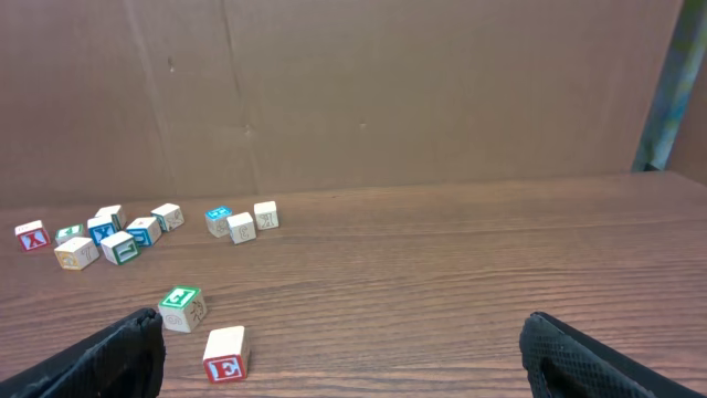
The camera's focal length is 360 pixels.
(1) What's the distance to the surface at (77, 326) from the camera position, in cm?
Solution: 36.6 centimetres
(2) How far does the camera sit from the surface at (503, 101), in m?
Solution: 0.569 metres
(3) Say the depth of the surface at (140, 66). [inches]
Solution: 21.7 inches
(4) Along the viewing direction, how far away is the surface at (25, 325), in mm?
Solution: 373 millimetres
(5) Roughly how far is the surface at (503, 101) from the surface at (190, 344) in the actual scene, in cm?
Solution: 54.3 centimetres
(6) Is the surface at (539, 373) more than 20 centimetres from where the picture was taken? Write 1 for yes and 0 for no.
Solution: 0
